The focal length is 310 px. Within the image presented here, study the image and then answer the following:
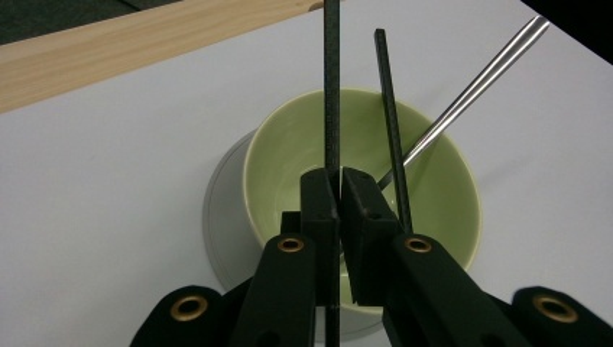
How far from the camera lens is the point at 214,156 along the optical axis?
22.5 centimetres

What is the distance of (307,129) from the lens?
0.621 feet

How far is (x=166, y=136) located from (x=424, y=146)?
0.175 m

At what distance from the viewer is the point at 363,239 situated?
0.250ft

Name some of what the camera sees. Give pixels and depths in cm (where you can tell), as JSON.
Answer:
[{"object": "thin black chopstick", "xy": [331, 80]}, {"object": "pale green bowl", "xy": [304, 152], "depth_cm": 19.9}]

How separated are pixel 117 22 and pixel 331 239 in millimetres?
330

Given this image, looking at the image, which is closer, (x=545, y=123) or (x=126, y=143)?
(x=126, y=143)

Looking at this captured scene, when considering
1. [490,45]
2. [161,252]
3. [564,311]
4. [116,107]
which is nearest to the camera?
[564,311]

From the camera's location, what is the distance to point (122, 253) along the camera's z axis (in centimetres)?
18.5

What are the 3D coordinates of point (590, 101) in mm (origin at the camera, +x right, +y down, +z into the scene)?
(300, -74, 326)

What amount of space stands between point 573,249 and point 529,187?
0.055m

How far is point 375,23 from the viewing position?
32.8 cm

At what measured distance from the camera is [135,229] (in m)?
0.193

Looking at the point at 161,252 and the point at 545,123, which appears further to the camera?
the point at 545,123

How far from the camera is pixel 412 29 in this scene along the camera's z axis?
1.097 ft

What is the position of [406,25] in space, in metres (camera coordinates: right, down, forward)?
(0.110, -0.159, 0.336)

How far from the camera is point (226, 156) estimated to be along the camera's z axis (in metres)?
0.223

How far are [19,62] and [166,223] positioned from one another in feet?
0.671
